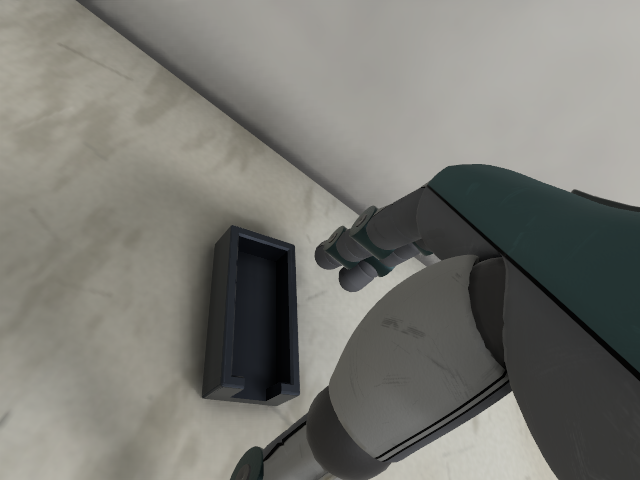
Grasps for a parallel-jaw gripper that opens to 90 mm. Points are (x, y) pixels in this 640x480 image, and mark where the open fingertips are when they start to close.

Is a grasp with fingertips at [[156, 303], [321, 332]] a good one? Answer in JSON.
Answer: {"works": true}

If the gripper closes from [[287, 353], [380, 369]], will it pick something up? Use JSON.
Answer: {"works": false, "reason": "finger_hits_object"}

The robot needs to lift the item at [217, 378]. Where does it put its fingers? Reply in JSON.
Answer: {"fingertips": [[186, 305], [300, 328]]}

